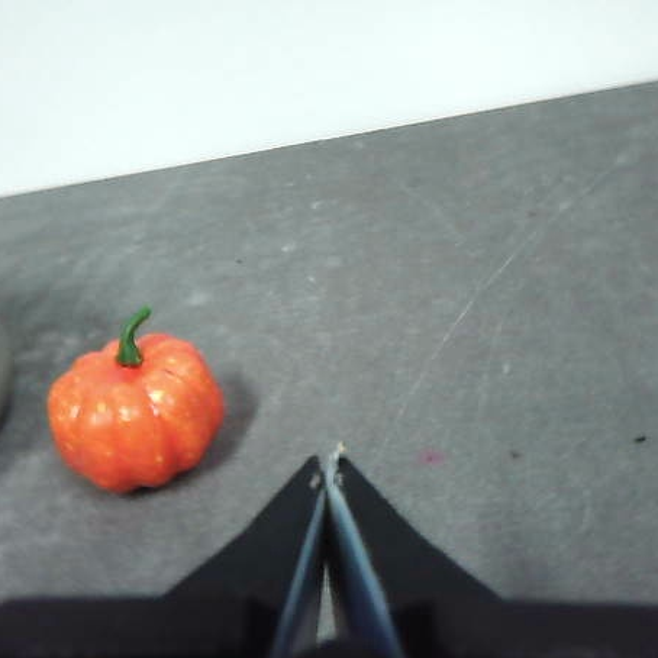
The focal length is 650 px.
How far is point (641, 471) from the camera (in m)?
0.27
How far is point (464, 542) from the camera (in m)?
0.26
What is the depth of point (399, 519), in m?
0.10
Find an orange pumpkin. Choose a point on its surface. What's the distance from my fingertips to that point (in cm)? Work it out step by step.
Where the fingertips would meet: at (326, 471), depth ≈ 13.4 cm
Orange pumpkin: at (136, 409), depth ≈ 29.2 cm
Forward = object depth - fingertip depth = 29.2 - 13.4 = 15.8 cm
Right of the fingertips ≈ -8.5 cm
Down from the fingertips ≈ 0.3 cm
Distance = √(forward² + right² + down²) = √(15.8² + (-8.5)² + 0.3²) = 17.9 cm
